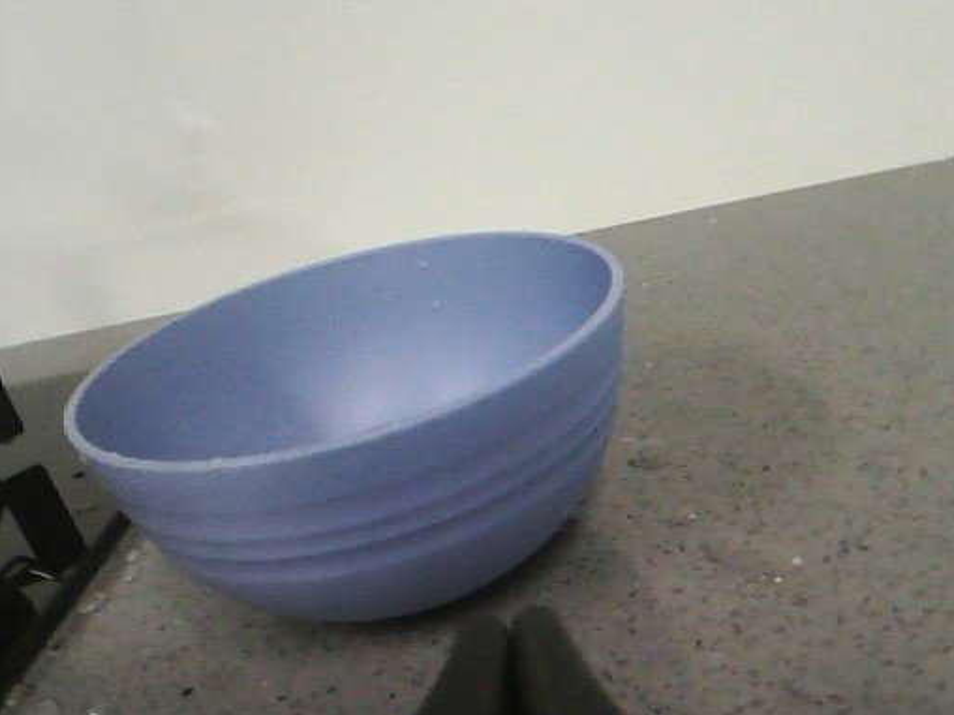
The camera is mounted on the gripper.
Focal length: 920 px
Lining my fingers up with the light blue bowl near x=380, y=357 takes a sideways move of 4 centimetres left.
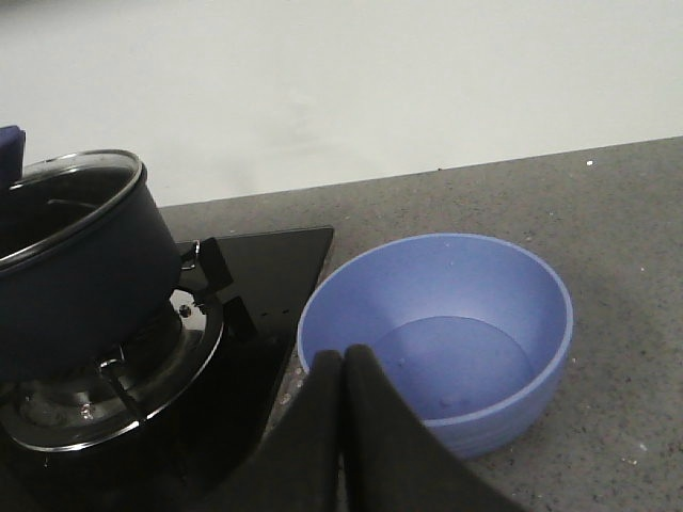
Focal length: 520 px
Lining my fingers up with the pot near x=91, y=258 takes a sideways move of 15 centimetres left.
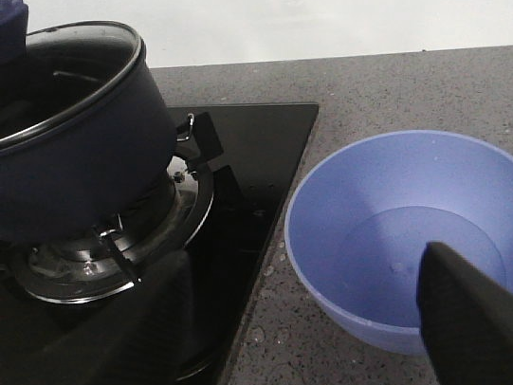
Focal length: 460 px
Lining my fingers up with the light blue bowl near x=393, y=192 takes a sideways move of 7 centimetres right.
